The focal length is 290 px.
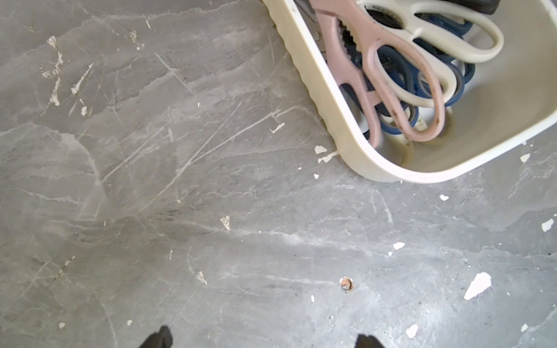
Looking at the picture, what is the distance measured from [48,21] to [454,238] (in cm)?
38.0

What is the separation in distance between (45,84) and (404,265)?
32.3 centimetres

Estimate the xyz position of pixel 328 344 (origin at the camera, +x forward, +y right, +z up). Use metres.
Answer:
(0.217, 0.036, -0.118)

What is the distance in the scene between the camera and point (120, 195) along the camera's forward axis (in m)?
0.223

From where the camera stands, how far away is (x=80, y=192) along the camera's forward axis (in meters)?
0.220

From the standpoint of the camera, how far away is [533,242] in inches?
9.78

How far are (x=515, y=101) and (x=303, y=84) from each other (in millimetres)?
154

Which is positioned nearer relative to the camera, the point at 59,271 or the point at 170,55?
the point at 59,271

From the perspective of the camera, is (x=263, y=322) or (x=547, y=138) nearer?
(x=263, y=322)

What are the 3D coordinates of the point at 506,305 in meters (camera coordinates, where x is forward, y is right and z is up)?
(0.236, 0.173, -0.095)

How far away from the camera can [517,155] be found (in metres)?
0.262

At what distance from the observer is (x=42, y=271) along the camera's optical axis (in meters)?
0.206

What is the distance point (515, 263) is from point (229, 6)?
1.014ft

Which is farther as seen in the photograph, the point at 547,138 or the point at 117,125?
the point at 547,138

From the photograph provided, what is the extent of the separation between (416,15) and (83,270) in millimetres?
303

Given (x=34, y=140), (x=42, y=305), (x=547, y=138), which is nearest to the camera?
(x=42, y=305)

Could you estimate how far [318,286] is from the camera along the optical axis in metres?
0.225

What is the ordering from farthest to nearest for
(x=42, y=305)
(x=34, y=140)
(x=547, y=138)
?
(x=547, y=138) → (x=34, y=140) → (x=42, y=305)

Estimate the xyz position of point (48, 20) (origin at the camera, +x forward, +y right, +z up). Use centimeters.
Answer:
(24.6, -20.2, 12.5)

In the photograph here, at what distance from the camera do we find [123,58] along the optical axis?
247mm

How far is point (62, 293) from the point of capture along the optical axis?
20.5 centimetres

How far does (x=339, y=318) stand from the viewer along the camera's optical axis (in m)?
0.222

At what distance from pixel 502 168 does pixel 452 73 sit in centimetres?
10.5
